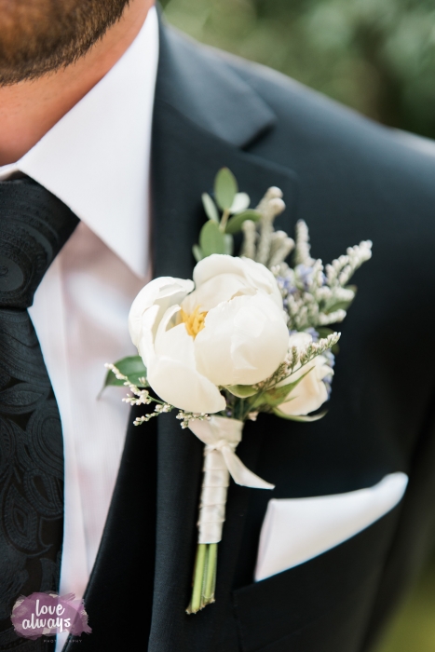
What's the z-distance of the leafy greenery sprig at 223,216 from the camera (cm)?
47.6 centimetres.
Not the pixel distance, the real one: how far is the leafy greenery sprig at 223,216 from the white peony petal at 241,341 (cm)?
13.0 centimetres.
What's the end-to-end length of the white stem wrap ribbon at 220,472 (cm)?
6.6 centimetres.
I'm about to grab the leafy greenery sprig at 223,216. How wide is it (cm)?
3.1 centimetres.
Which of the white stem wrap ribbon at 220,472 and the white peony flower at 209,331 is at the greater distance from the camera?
The white stem wrap ribbon.
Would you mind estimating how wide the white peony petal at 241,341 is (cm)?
4.5 centimetres.
